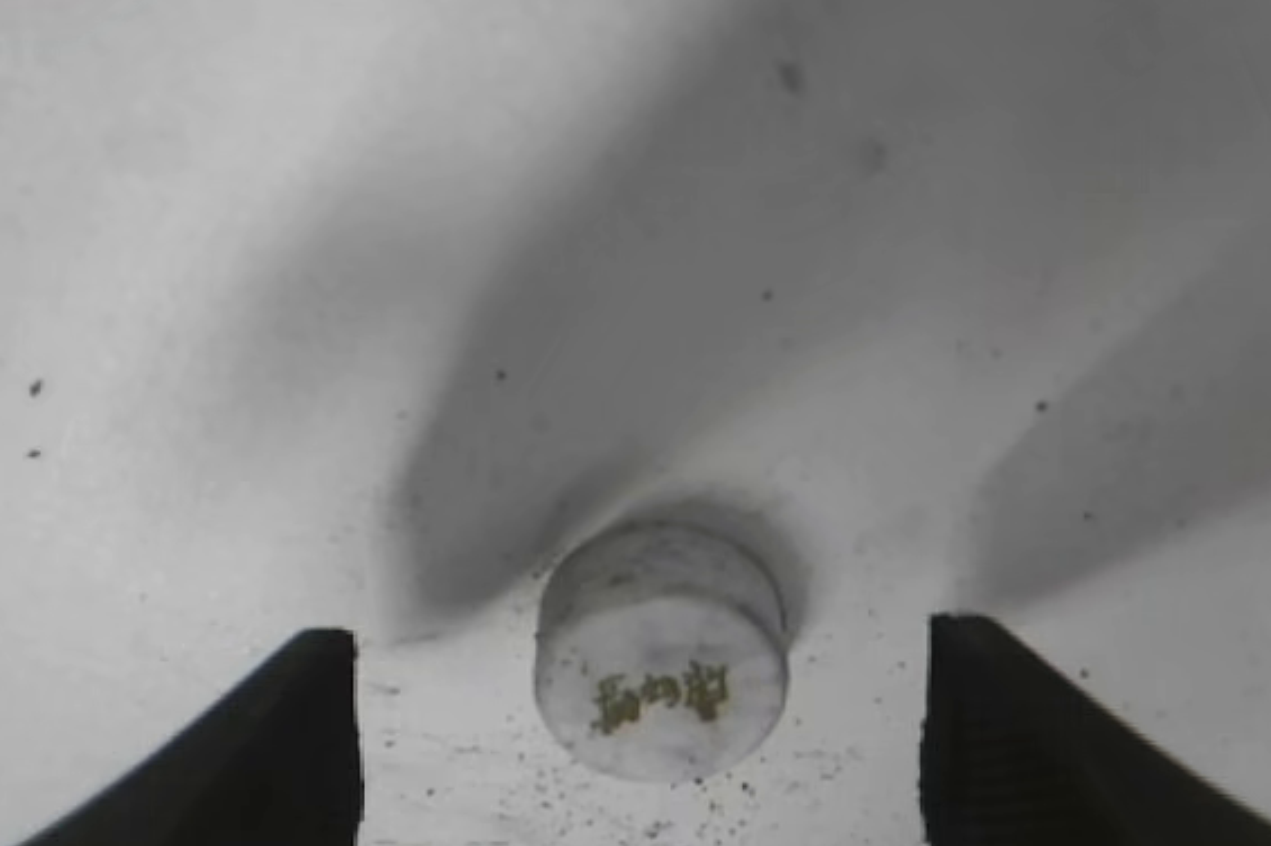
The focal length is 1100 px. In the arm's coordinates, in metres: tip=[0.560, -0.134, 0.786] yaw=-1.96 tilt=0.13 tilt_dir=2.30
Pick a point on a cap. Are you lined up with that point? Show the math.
Cap: pixel (660, 651)
Spot straight below the gripper: (647, 705)
Error right in the image ≈ 0.001 m
Error up in the image ≈ 0.007 m
Image right, in the arm's axes = (cos(yaw), sin(yaw)) = (cos(-1.96), sin(-1.96)) = (-0.379, -0.925)
Image up, in the arm's axes = (-sin(yaw), cos(yaw)) = (0.925, -0.379)
Move = error right × image right + error up × image up = 0.001 × (-0.379, -0.925) + 0.007 × (0.925, -0.379) = (0.006, -0.004) m
Goal = tip + move = (0.560, -0.134) + (0.006, -0.004) = (0.566, -0.138) m
Distance to move = √(0.006² + (-0.004)²) = 0.007 m
Lined up (within 0.02 m)? 0.007 < 0.02, so yes
